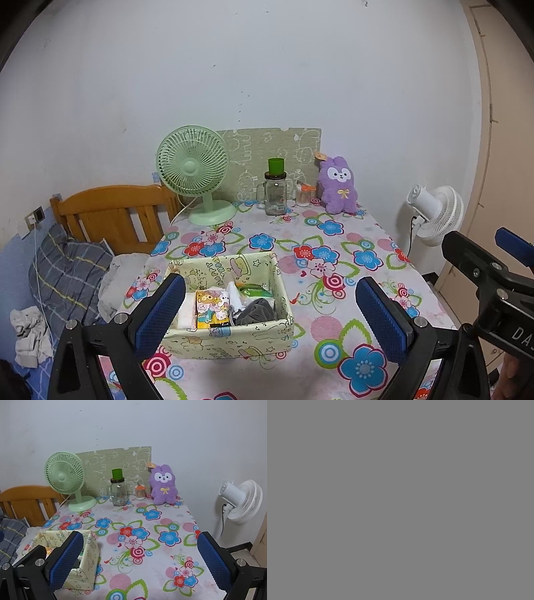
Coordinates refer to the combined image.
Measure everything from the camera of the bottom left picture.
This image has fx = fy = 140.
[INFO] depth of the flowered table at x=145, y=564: 37 centimeters
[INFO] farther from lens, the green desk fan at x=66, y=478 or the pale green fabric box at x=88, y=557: the green desk fan
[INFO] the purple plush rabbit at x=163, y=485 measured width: 13 centimeters
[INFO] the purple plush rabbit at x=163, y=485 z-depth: 70 centimeters
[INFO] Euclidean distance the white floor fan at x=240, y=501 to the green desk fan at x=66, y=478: 92 centimeters
